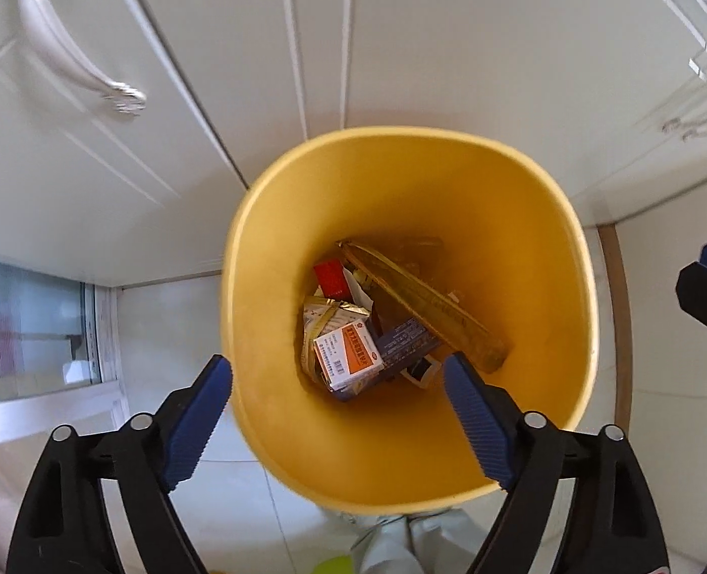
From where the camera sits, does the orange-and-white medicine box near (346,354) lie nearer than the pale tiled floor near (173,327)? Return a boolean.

True

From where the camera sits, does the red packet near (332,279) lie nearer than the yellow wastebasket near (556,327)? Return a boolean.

False

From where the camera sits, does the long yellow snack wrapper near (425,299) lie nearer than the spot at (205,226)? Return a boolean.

True

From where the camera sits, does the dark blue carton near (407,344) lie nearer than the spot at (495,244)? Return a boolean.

False

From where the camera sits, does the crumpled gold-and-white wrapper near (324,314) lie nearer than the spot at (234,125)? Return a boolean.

False

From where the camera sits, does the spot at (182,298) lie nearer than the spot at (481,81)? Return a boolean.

False

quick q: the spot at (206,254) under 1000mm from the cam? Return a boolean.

True

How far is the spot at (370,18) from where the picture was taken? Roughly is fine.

Approximately 96mm

